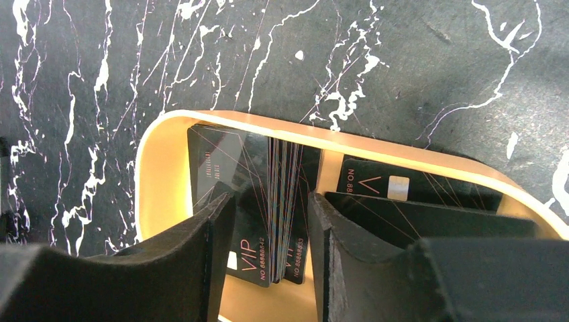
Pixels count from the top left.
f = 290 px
Say whether the black VIP card near (370,178) is less than 10 cm from the pincer tips. yep
Sideways adjustment for the tan oval tray near (283,302)? (Unit: centimetres) From here, 0.7 cm to the right.
